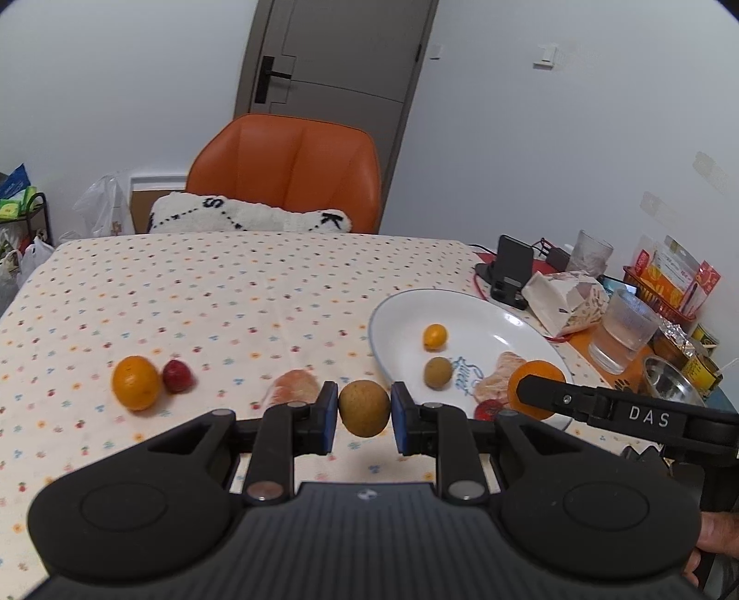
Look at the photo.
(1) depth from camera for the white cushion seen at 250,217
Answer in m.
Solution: 0.703 meters.
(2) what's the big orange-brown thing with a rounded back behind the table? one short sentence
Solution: It's a chair.
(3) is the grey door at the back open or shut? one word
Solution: Shut
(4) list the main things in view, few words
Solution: table, plate, fruit, chair, door, glasses, gripper
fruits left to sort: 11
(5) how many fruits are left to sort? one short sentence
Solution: There are 11 fruits left to sort.
